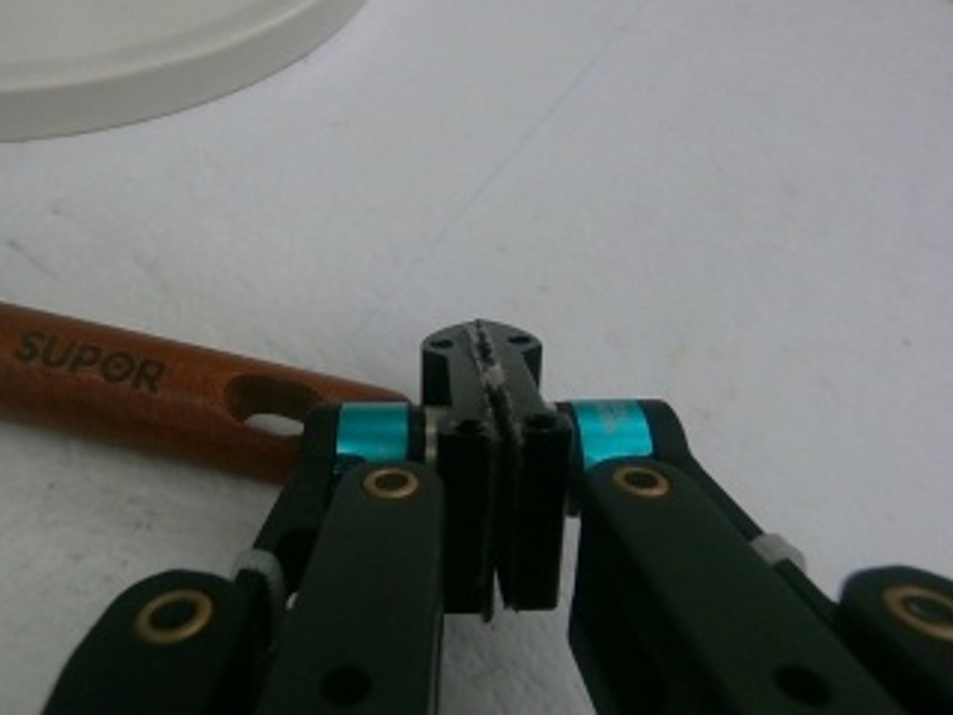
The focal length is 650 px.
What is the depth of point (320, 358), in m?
0.117
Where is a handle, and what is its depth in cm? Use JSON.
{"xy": [31, 364], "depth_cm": 9.7}
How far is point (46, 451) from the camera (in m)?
0.102
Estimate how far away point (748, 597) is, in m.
0.053
